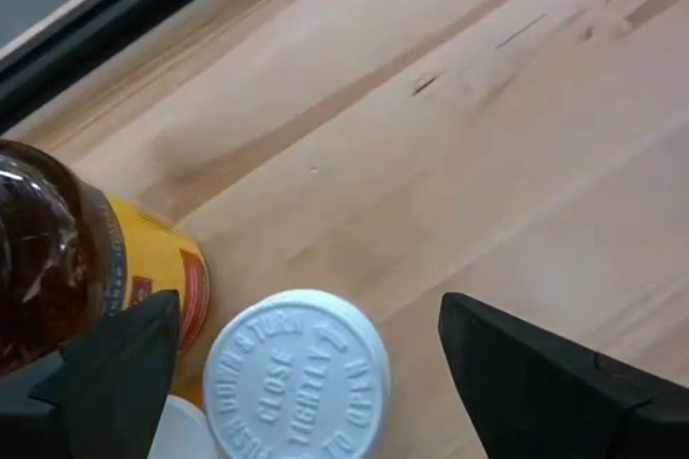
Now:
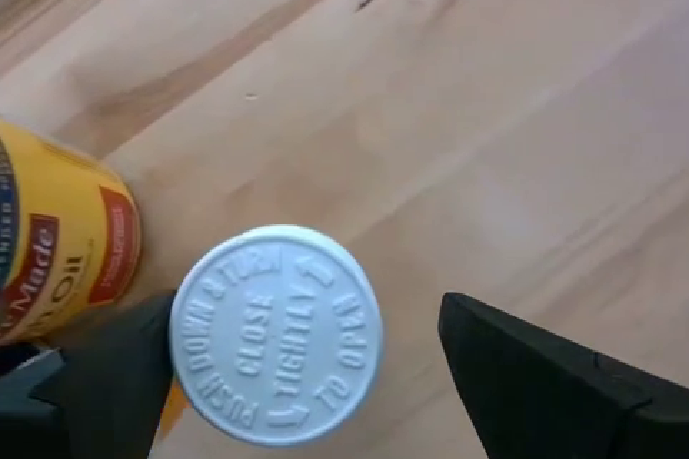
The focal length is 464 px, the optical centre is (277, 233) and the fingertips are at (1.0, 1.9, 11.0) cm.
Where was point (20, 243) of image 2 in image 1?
[125, 301]
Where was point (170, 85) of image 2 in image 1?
[243, 156]
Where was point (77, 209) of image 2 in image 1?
[166, 270]
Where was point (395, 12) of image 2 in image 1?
[447, 96]
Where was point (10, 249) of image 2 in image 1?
[118, 306]
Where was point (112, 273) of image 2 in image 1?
[185, 326]
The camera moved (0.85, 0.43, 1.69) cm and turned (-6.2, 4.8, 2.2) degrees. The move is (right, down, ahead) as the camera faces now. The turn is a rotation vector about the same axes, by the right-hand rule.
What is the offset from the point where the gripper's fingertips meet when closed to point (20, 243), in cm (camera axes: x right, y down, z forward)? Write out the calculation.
In image 1: (125, 301)
Lens distortion: small
Corrected for the turn = (125, 301) rotated by (6.2, -4.8, -2.2) degrees = (84, 258)
Shift in x = 84 - 20 = 64 px
Pixels from centre = 84 - 277 = -193 px
Depth = (focal length * move right - pixels from centre * move ahead) / shift = (464 * 0.85 - (-193) * 1.69) / 64 = (394.4 - (-326.17)) / 64 = 720.57 / 64 = 11.3 cm
Right of the camera = (x - centre x) * depth / focal length = (20 - 277) * 11.3 / 464 = -6.3 cm
Down from the camera = (y - centre y) * depth / focal length = (243 - 233) * 11.3 / 464 = 0.2 cm
From the fingertips = (right, down, depth) - fingertips = (-6.3, 0.2, 11.3) - (1.0, 1.9, 11.0) = (-7.3, -1.7, 0.3) cm
Between the fingers? no
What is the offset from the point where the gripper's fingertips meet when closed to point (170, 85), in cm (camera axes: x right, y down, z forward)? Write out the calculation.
In image 1: (243, 156)
Lens distortion: small
Corrected for the turn = (243, 156) rotated by (6.2, -4.8, -2.2) degrees = (198, 104)
Shift in x = 198 - 170 = 28 px
Pixels from centre = 198 - 277 = -79 px
Depth = (focal length * move right - pixels from centre * move ahead) / shift = (464 * 0.85 - (-79) * 1.69) / 28 = (394.4 - (-133.51)) / 28 = 527.91 / 28 = 18.9 cm
Right of the camera = (x - centre x) * depth / focal length = (170 - 277) * 18.9 / 464 = -4.4 cm
Down from the camera = (y - centre y) * depth / focal length = (85 - 233) * 18.9 / 464 = -6.0 cm
From the fingertips = (right, down, depth) - fingertips = (-4.4, -6.0, 18.9) - (1.0, 1.9, 11.0) = (-5.4, -7.9, 7.9) cm
Between the fingers? no
